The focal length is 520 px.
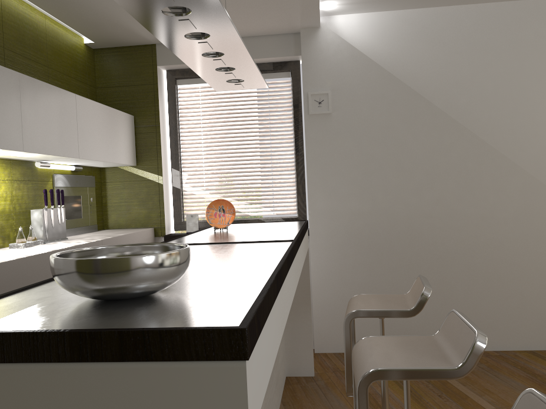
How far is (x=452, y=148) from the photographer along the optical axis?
4.16 m

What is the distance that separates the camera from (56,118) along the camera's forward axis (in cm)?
319

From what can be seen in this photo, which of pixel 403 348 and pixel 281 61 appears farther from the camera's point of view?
pixel 281 61

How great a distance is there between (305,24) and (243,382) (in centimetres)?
374

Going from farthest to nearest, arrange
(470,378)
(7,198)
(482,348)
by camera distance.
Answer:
(470,378), (7,198), (482,348)

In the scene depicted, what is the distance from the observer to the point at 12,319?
1008 mm

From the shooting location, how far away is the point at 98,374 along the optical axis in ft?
2.89

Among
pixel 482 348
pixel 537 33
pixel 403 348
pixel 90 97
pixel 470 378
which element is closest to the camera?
pixel 482 348

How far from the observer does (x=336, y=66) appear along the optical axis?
423 cm

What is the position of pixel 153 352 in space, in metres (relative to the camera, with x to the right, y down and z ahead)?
(-0.20, 0.25, 0.87)

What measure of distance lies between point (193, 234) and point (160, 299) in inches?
71.4

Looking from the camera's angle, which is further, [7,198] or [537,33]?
[537,33]

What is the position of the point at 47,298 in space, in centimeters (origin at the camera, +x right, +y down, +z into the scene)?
(-52, 22, 121)

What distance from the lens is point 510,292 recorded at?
4.14m

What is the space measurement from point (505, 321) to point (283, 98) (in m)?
2.59

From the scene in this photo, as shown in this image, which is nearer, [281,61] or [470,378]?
[470,378]

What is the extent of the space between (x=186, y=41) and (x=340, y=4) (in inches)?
87.3

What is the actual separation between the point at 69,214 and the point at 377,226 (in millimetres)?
2414

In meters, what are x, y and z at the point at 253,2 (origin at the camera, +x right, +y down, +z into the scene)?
(-0.13, -1.40, 3.61)

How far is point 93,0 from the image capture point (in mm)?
3426

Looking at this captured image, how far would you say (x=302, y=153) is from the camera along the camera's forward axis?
4.54 m

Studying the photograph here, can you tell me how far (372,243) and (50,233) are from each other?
2.42m

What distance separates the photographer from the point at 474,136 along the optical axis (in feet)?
13.6
